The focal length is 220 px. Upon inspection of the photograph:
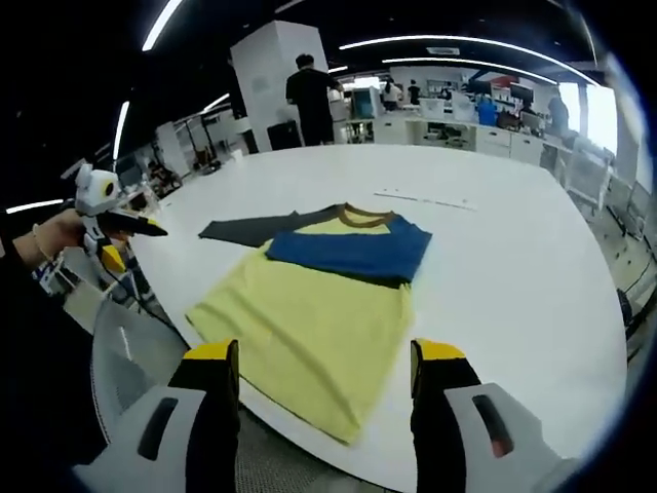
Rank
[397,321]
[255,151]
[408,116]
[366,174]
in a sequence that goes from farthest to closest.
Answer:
[255,151] > [408,116] > [366,174] > [397,321]

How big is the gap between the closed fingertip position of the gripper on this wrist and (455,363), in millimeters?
72

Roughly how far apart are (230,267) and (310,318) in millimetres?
247

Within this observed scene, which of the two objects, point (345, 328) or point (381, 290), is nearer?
point (345, 328)

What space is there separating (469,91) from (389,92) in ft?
8.743

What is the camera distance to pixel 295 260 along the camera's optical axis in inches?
16.73

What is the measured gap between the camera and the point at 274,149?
8.963 ft

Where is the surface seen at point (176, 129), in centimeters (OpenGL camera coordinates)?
(-406.3, 322.7, -428.6)

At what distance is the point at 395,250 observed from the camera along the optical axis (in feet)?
1.268

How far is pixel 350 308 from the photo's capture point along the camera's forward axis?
0.311 metres

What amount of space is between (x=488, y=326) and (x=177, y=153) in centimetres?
664.0

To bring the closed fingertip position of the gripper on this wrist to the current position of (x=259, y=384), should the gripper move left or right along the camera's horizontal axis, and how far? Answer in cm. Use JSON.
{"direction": "left", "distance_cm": 9.7}

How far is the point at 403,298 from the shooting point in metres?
0.297

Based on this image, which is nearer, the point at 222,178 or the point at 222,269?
the point at 222,269

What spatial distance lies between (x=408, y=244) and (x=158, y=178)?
5979mm

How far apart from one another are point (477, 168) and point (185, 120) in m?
6.659

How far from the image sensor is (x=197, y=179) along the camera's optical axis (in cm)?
150.7

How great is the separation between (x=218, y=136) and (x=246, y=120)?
9.034 feet

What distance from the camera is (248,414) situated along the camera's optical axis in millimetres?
209

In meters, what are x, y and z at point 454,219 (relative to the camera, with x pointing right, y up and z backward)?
(0.295, 0.064, -0.429)

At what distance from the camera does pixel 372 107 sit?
1986 mm

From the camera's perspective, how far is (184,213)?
883 millimetres

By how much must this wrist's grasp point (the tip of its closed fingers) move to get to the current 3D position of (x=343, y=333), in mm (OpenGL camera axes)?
(15, -61, -152)

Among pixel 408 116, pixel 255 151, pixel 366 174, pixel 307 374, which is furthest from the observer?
pixel 255 151

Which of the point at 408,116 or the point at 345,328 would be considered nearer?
the point at 345,328

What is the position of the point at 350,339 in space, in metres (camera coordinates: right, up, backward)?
(0.035, -0.121, -0.269)

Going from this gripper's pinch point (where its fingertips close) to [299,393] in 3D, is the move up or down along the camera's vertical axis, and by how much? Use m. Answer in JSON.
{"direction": "down", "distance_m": 0.122}
